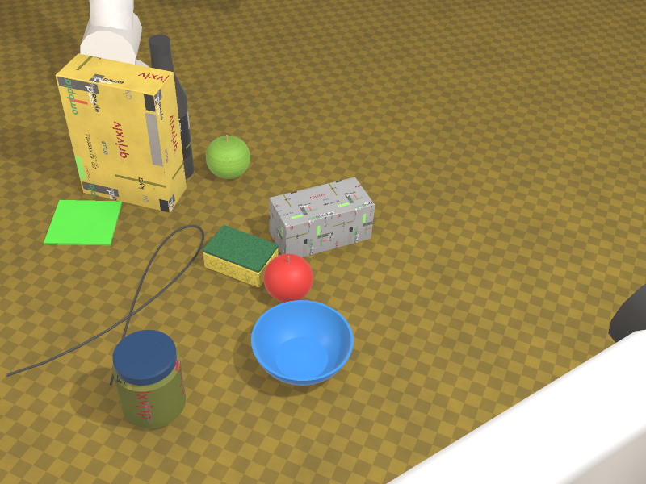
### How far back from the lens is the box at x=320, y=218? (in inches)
40.2 inches

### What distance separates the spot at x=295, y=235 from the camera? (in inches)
40.3 inches

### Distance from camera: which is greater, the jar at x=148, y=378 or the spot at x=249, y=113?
the spot at x=249, y=113

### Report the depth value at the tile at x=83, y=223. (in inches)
42.8 inches

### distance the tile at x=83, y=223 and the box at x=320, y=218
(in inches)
14.0 inches

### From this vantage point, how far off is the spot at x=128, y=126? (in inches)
40.2 inches

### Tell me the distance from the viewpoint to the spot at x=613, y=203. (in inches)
46.3 inches

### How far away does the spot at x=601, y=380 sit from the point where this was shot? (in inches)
14.5 inches

